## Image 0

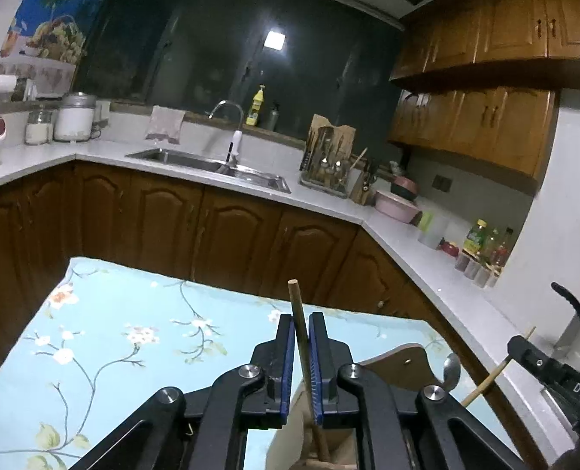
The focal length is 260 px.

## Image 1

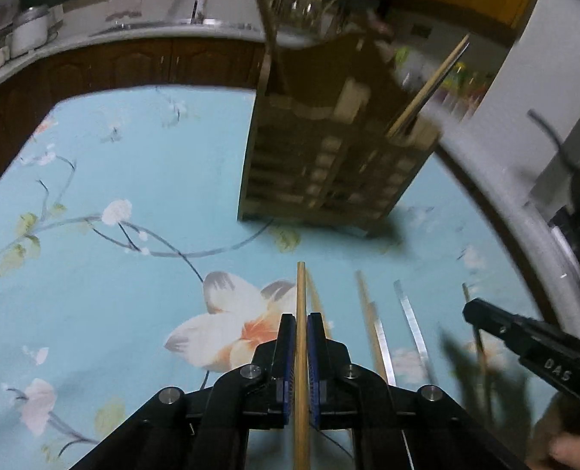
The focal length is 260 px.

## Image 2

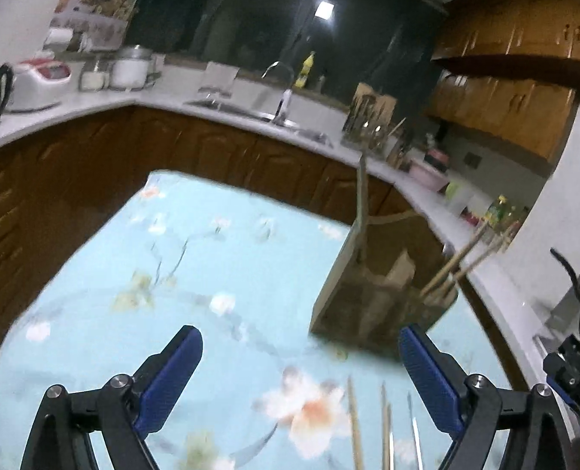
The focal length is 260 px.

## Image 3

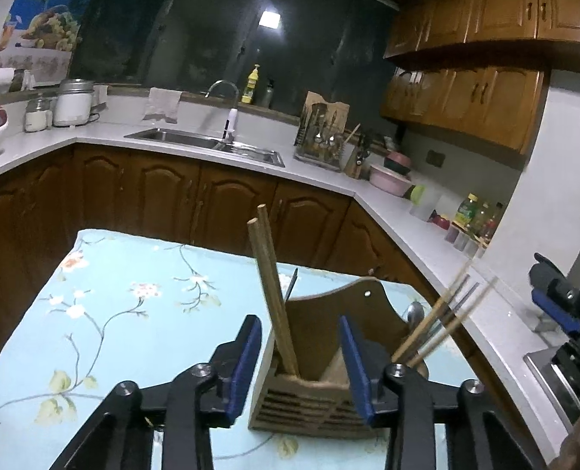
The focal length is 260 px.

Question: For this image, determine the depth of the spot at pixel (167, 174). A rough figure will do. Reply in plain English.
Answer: Approximately 109 centimetres.

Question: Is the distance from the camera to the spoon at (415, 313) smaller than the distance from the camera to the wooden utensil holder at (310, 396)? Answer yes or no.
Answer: No

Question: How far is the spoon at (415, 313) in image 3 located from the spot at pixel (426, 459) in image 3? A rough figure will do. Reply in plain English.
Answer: Roughly 23 centimetres.

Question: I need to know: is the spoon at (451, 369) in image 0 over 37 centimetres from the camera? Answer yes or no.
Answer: No

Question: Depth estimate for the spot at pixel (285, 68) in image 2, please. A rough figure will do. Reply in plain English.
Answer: Close to 147 centimetres.

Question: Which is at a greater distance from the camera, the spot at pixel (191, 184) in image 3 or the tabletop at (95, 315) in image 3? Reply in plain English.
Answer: The spot at pixel (191, 184) in image 3 is farther.

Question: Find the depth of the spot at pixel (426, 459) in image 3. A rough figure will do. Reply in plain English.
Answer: 4 centimetres, roughly.

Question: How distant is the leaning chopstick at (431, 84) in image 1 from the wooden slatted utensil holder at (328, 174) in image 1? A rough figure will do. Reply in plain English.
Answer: Around 13 centimetres, point to point.

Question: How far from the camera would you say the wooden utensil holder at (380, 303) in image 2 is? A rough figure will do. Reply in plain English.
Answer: It's 28 centimetres away.

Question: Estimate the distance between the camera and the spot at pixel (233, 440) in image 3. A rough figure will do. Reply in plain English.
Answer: It's roughly 21 centimetres from the lens.

